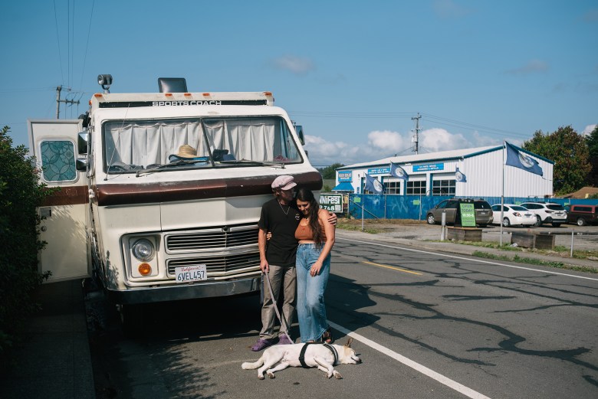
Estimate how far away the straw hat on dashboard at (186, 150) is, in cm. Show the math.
Endpoints: (175, 153), (197, 154)
Physical size ≈ 27.1 cm
Size in the image = √((197 - 175)² + (154 - 153)²) = 22 px
Focal length ≈ 540 px
Distance from the camera = focal length · physical size / size in the image = 540 · 27.1 / 22 = 665.2 cm
